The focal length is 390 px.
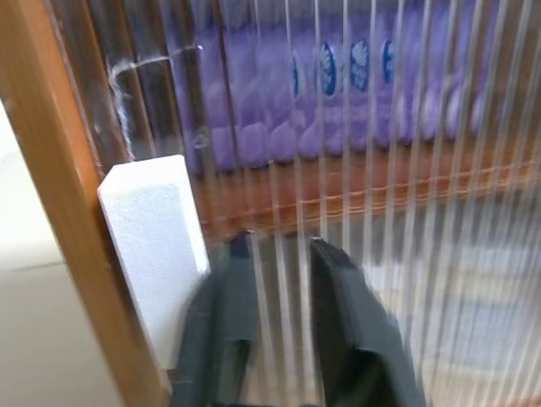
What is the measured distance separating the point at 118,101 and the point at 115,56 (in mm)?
11

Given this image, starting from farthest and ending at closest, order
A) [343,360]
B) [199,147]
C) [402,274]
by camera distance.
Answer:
[402,274], [199,147], [343,360]

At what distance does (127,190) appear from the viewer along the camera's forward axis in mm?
78

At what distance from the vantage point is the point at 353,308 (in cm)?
7.8

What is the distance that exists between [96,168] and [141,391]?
2.54 inches

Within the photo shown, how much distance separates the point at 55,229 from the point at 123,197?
23mm

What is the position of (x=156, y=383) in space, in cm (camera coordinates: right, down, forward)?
(-3.3, 5.1, 10.7)

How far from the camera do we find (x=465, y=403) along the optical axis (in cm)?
16.6

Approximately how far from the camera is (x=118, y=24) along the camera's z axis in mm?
88

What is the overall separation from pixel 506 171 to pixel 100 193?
4.84 inches

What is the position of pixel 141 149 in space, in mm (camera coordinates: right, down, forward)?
(-34, -14, 101)

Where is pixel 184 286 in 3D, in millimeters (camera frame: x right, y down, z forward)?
(-20, 19, 87)

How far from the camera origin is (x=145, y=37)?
90mm

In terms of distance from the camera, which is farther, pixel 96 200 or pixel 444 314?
pixel 444 314

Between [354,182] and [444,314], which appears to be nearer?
[354,182]

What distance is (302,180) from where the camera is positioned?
0.378 feet

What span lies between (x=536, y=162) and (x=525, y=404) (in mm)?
122

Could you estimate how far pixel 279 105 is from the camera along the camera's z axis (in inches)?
4.42

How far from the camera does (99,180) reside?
0.093m

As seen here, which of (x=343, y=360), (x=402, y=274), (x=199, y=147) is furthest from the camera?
(x=402, y=274)

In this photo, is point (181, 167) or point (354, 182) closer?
point (181, 167)

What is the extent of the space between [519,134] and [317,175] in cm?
6.6

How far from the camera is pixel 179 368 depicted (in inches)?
2.63
